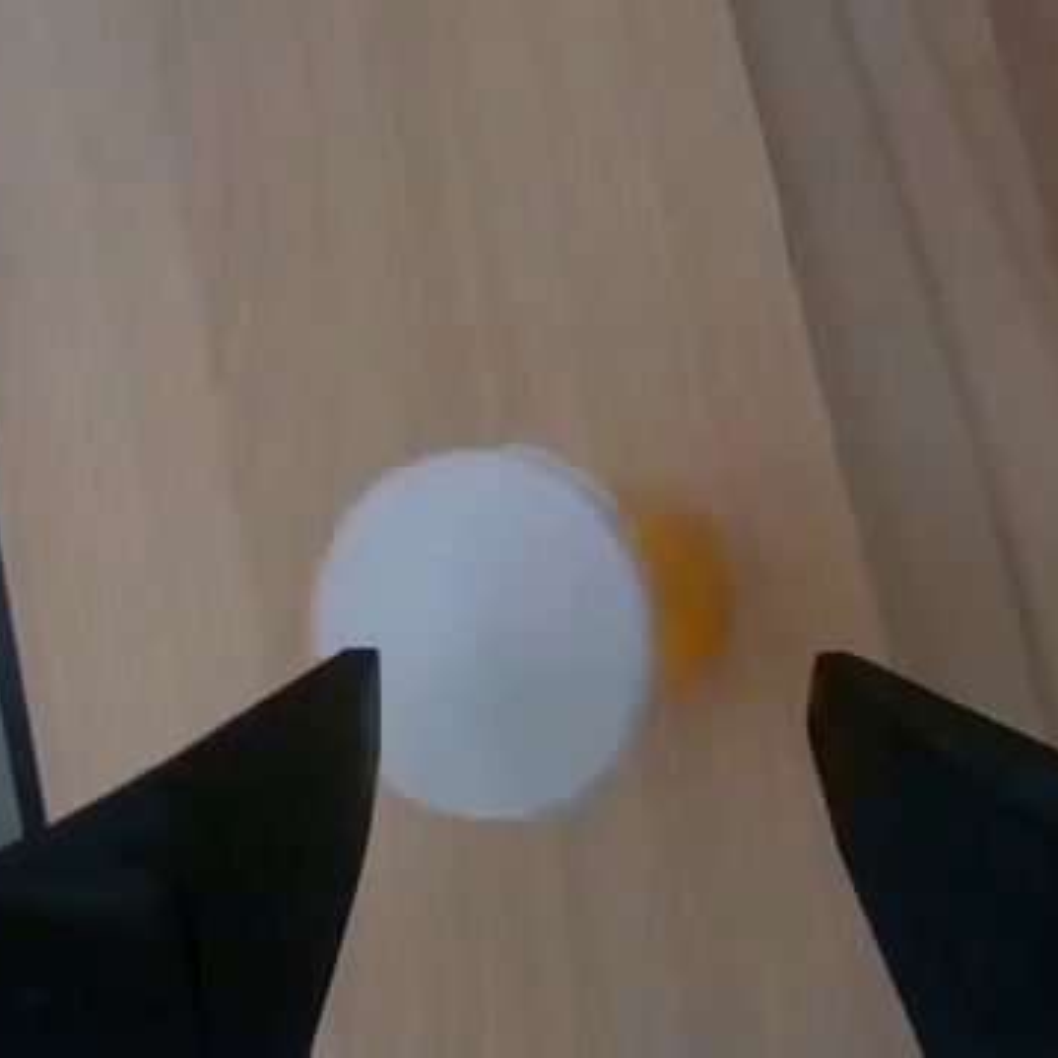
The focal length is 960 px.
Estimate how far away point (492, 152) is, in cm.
18.3
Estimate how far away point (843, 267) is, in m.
0.20
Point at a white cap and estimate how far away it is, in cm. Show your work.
Position in the image: (480, 574)
Edges: (416, 464), (561, 801)
Size in pixels = sqrt((561 - 416)^2 + (801 - 464)^2) = 367 px
True size ≈ 4.3 cm
Distance = focal length * true size / size in pixels = 960 * 4.3 / 367 = 11.2 cm
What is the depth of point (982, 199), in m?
0.19
